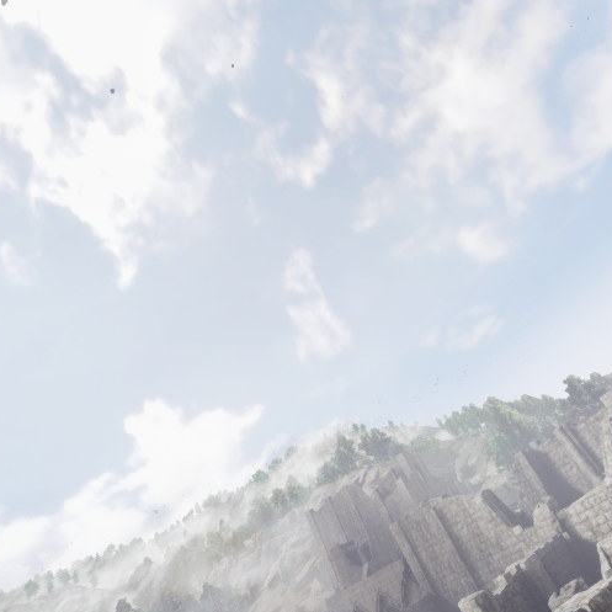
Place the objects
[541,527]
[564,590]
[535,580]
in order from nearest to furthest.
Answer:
[564,590], [535,580], [541,527]

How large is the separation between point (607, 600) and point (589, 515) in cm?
1663

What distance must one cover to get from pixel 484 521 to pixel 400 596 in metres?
13.3

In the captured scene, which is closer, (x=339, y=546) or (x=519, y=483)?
(x=519, y=483)

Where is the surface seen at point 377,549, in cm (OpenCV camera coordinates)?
(1004, 3382, 5178)

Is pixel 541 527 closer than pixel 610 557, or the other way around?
pixel 610 557

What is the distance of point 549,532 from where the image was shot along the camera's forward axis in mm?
24336

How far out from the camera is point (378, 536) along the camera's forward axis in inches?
2122

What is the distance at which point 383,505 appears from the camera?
196 feet

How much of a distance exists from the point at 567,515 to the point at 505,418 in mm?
49524

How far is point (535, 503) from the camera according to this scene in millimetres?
34260

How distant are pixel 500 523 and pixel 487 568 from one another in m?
4.00

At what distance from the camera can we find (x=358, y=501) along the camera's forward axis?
6309 centimetres

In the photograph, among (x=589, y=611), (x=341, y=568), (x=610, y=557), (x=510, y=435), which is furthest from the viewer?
(x=510, y=435)

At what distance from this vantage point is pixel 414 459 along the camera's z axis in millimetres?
66799

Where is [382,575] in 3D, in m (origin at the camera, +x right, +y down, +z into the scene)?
(7.67, 26.76, 36.94)

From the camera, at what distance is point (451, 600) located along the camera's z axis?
1214 inches

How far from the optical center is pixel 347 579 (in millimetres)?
51032

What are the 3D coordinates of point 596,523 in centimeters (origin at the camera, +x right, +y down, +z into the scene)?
(1771, 1337, 2244)

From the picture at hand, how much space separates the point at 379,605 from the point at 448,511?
14.3m

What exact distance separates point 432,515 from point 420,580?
664 centimetres

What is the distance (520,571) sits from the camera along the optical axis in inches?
807

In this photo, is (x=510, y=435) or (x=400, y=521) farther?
(x=510, y=435)
